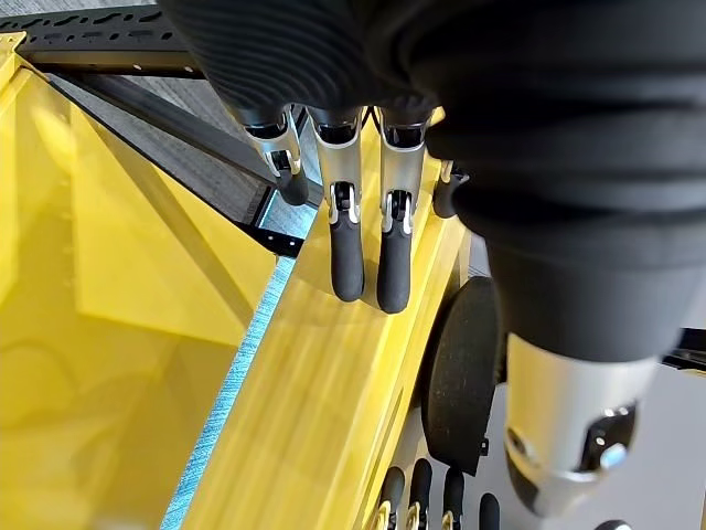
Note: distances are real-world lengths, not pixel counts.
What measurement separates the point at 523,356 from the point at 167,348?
53.1 cm

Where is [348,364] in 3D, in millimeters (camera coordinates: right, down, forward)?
(-4, 29, 123)

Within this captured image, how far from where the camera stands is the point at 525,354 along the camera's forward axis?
6.5 centimetres

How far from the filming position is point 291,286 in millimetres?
136

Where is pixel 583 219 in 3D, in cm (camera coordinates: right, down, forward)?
(3.1, -0.9, 4.9)

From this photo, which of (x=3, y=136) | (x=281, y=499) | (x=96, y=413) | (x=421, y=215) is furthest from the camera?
(x=96, y=413)

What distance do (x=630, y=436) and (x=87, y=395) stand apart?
0.504 m

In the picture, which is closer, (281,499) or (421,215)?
(281,499)

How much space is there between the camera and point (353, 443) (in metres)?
0.117

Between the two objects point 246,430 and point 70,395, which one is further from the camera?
point 70,395

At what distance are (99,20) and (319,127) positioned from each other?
0.377 meters

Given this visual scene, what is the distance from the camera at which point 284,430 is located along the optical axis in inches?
4.77

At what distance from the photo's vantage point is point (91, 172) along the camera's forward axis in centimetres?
39.1

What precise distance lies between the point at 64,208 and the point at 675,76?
48.4 cm

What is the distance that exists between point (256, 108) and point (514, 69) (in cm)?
7.0

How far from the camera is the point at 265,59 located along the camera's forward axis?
0.073 meters

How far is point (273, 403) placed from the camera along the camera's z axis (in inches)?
4.90

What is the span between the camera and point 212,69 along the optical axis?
7.9 cm

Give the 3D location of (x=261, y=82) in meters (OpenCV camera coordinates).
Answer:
(-0.023, -0.047, 0.080)

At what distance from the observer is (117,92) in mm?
415

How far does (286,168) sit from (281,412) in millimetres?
94

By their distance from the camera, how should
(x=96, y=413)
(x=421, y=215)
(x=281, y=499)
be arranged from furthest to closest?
(x=96, y=413)
(x=421, y=215)
(x=281, y=499)
